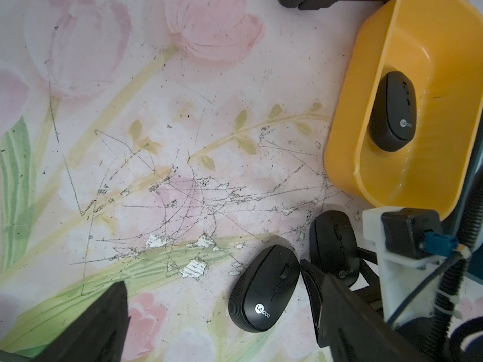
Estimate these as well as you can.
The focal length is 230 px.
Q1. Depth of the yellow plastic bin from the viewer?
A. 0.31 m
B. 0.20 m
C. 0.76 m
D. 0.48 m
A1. A. 0.31 m

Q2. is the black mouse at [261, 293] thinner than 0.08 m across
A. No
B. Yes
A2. B. Yes

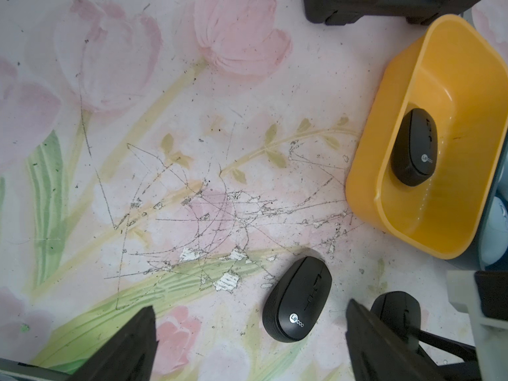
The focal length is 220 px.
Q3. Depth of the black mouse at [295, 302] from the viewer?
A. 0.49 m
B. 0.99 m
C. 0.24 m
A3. C. 0.24 m

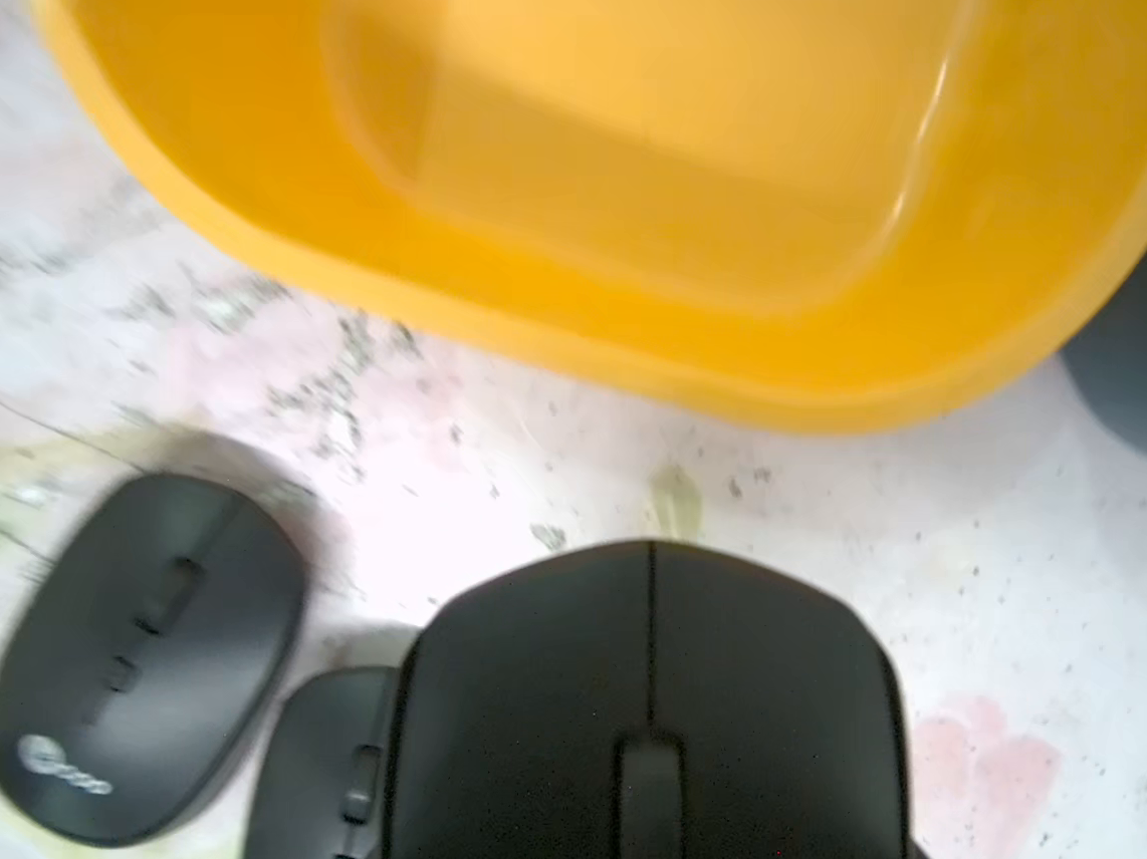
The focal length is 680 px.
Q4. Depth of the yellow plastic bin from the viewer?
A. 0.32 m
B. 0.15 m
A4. B. 0.15 m

